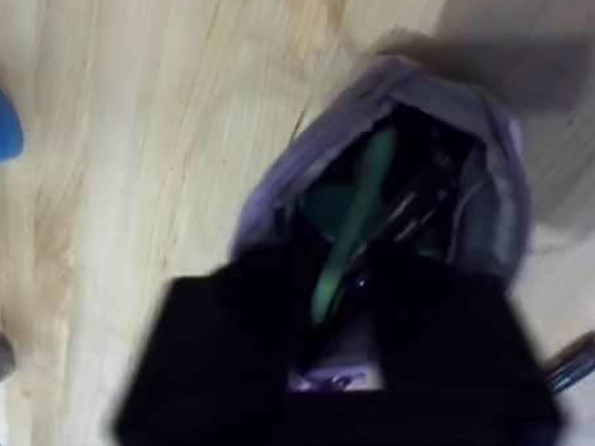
- Tell me the distance from the viewpoint to pixel <21, 359>. Use millimeters. Answer in JSON.
- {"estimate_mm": 600}
- More than 400 mm between the camera and the bag at <299, 181>? Answer in JSON.
- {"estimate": false}
- Tell me how far into the scene pixel <80, 363> sits, measured from the camera. Use millimeters. Answer in JSON.
- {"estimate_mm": 537}
- Determine the distance from the bag at <299, 181> to pixel <21, 359>. Use millimeters. Answer in JSON.
- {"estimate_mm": 557}
